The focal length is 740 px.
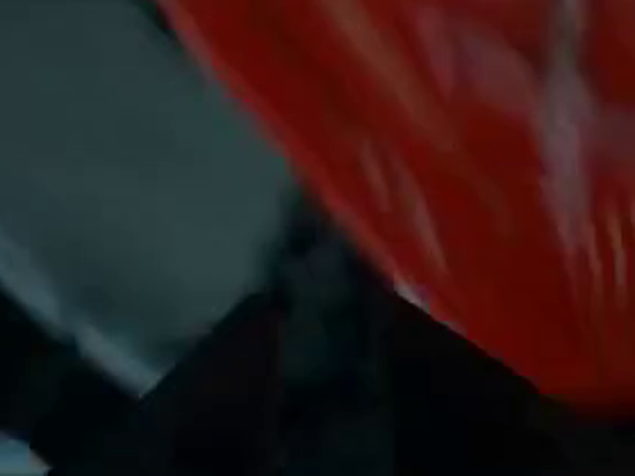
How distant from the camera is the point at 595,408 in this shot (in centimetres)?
20.2

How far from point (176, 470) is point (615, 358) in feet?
0.52

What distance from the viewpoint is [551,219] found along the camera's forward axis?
7.58 inches

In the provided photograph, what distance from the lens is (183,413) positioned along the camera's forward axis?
2.66 inches

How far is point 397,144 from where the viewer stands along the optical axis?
186mm

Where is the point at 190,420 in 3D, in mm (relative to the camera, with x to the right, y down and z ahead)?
(-11, 16, 66)

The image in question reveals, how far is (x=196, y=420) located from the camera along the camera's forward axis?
0.218 ft

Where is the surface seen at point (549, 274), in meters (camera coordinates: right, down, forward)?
(0.059, 0.009, 0.196)

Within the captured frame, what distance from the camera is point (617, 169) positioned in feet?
0.61

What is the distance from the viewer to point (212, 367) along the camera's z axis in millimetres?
78

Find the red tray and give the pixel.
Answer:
(613, 117)

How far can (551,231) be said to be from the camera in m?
0.19

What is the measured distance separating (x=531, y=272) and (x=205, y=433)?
0.15 metres
